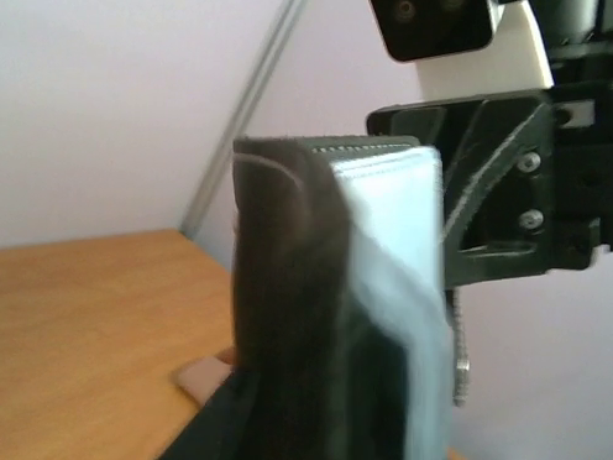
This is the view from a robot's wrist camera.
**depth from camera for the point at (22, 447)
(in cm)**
43.4

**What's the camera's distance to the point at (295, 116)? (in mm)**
891

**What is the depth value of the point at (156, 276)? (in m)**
0.788

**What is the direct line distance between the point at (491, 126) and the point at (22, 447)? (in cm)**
47.9

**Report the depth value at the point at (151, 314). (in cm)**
69.4

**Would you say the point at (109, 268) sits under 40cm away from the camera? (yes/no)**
No

